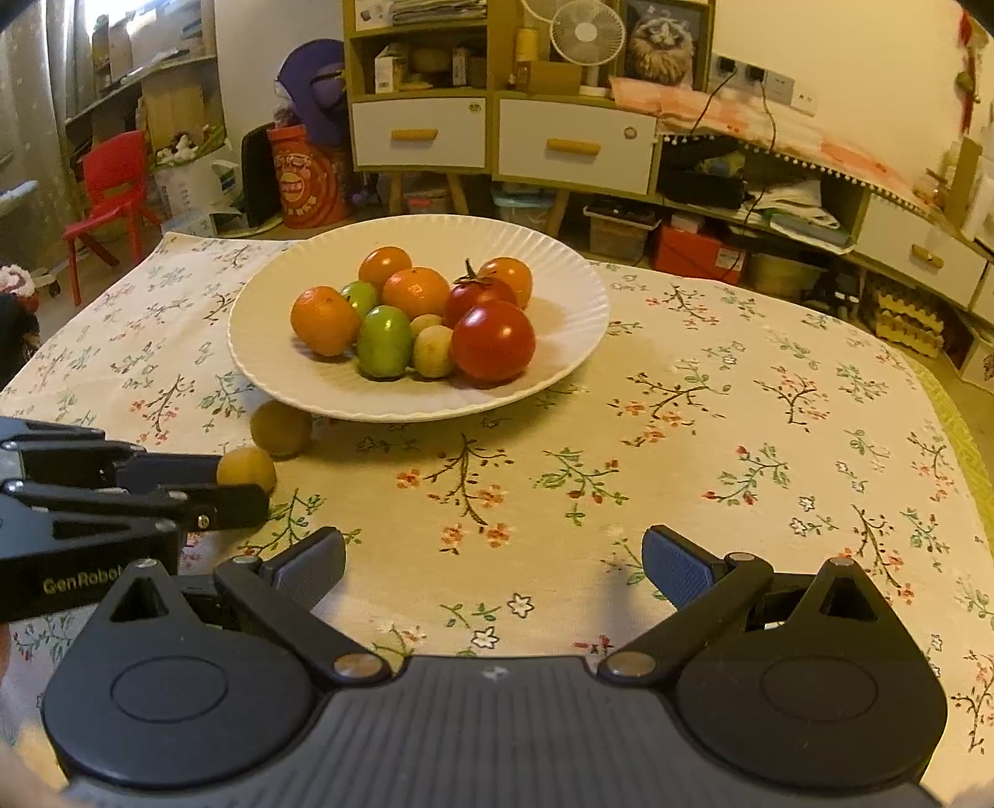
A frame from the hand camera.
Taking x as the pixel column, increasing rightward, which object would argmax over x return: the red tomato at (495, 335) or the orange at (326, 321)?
the red tomato
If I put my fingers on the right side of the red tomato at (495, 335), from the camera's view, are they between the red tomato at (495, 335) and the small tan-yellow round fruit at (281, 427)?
no
